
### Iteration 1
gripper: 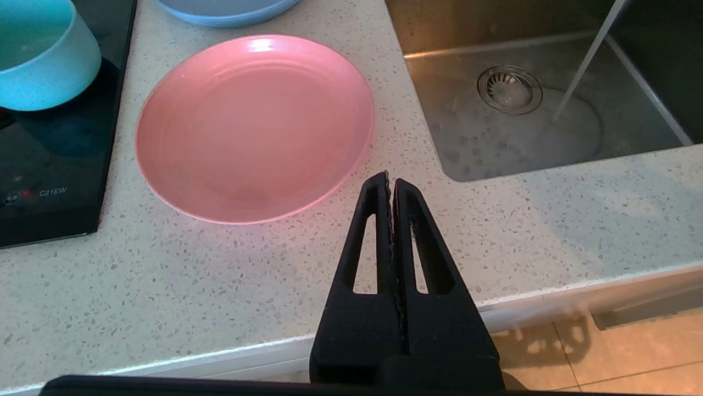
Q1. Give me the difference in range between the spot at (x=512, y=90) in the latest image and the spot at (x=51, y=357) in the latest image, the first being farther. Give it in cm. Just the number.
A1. 34.4


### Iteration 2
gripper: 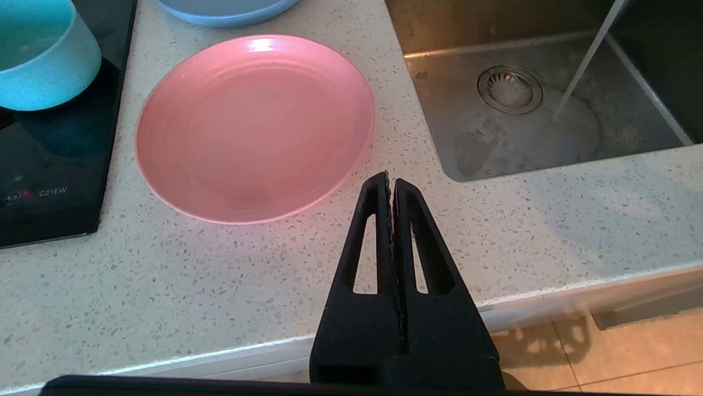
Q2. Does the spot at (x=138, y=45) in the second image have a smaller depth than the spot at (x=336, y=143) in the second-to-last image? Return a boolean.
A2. False

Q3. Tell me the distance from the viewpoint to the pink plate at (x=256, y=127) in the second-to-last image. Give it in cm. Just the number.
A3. 34.4

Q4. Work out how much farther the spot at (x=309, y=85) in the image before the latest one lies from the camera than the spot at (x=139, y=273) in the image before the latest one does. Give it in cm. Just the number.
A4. 7.4

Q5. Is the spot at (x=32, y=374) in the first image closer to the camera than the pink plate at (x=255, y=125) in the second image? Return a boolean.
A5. True

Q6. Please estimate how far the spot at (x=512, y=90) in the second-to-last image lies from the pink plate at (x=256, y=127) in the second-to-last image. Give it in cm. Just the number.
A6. 45.4

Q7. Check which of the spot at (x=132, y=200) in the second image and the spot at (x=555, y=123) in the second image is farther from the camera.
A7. spot at (x=555, y=123) in the second image

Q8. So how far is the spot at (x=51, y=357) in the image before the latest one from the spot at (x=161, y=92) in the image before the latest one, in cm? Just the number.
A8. 23.5

